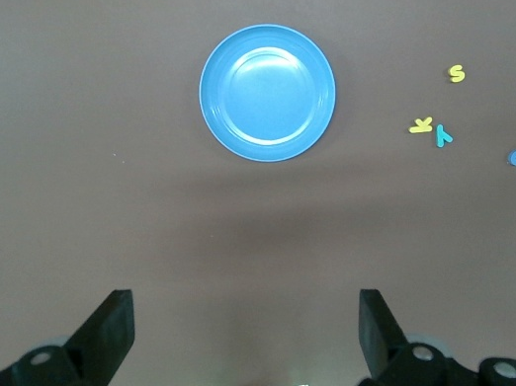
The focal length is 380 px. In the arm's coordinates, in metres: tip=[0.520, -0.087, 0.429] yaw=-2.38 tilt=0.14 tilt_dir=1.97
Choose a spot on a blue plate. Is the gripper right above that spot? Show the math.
Blue plate: at (266, 92)
Going straight down, the gripper lands at: (278, 134)
Gap right in the picture ~ -0.017 m
Gap up in the picture ~ 0.063 m
Picture right, in the arm's axes = (cos(yaw), sin(yaw)) = (cos(-2.38), sin(-2.38)) = (-0.724, -0.690)
Picture up, in the arm's axes = (-sin(yaw), cos(yaw)) = (0.690, -0.724)
Move = gap right * picture right + gap up * picture up = -0.017 * (-0.724, -0.690) + 0.063 * (0.690, -0.724) = (0.056, -0.034) m
Goal = tip + move = (0.520, -0.087) + (0.056, -0.034) = (0.576, -0.121) m
Distance to move = sqrt(0.056**2 + (-0.034)**2) = 0.066 m
Lined up (within 0.02 m)? 0.066 >= 0.02, so no
